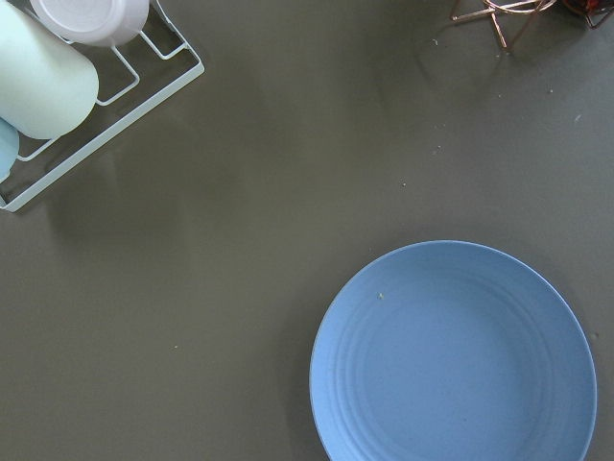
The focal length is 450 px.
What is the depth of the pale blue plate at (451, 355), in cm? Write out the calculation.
Real size ≈ 22.3 cm
Edges: (313, 350), (590, 350)
Size in the image = 590 - 313 = 277 px
Distance from the camera = focal length · real size / size in the image = 450 · 22.3 / 277 = 36.2 cm
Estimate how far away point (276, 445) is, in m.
0.373
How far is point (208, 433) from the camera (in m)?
0.375
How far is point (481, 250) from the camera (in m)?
0.373
